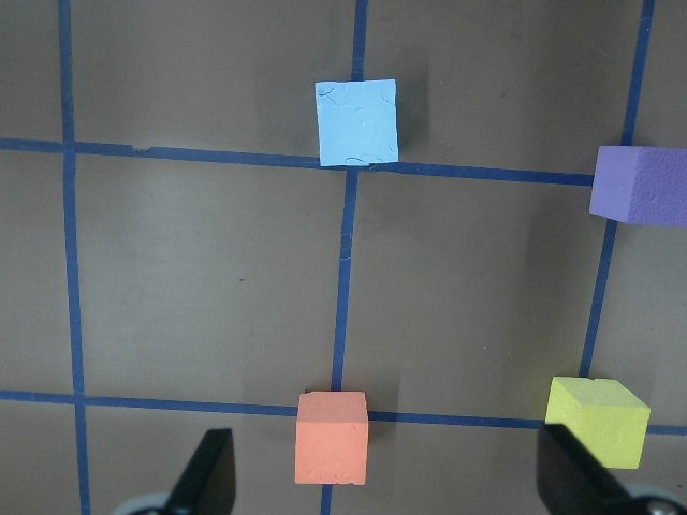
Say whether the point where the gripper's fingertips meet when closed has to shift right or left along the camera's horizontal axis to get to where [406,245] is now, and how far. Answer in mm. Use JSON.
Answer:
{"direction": "right", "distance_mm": 40}

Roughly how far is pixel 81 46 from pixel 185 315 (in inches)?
9.69

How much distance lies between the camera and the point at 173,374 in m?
0.474

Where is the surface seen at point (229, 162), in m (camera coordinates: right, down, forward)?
(-0.105, -0.080, 0.433)

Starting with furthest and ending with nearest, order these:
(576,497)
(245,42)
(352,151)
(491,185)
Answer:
1. (491,185)
2. (245,42)
3. (352,151)
4. (576,497)

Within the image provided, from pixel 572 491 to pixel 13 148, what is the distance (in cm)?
48.6

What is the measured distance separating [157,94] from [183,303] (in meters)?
0.185

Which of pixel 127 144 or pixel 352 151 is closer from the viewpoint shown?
pixel 352 151

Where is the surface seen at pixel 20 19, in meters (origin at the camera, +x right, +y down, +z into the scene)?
(-0.271, -0.194, 0.405)

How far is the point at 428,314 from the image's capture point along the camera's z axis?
46.6cm

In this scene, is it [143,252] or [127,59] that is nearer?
[127,59]

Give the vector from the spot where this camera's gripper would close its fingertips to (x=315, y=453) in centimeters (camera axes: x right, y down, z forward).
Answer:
(-4.1, 11.1, 26.5)

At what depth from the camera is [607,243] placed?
45.4 cm

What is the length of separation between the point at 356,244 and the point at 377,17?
192 millimetres

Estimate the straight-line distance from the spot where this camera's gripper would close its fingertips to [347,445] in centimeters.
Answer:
28.5

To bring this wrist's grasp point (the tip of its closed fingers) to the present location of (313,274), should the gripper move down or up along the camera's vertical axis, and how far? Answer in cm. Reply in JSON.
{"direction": "up", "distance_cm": 4.2}

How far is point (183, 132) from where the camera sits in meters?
0.427

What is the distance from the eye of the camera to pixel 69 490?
1.636 feet

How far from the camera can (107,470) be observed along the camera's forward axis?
494 mm

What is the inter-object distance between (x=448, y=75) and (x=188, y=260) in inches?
11.02

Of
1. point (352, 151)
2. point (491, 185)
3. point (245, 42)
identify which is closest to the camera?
point (352, 151)

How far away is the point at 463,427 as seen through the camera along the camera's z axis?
491 mm

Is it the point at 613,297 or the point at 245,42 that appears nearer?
the point at 245,42

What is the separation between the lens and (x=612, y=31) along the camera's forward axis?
1.361 feet

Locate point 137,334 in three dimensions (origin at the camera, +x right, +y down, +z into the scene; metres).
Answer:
(-0.199, 0.075, 0.464)

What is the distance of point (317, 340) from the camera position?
0.469 meters

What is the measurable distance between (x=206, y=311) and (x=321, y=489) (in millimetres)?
217
